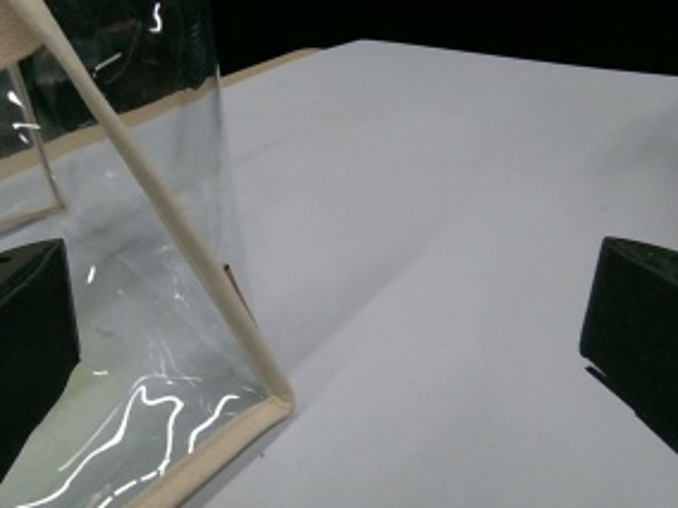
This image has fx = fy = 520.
The camera's distance to the spot at (87, 449) comes out to 190 millimeters.
The camera's distance to the spot at (235, 211) comes out to 335 millimeters.
The camera's distance to the spot at (65, 425) comes out to 199 millimeters.
The camera's distance to the spot at (512, 129) comes out to 434 millimeters.
The camera's distance to the spot at (301, 420) comes out to 202 millimeters.
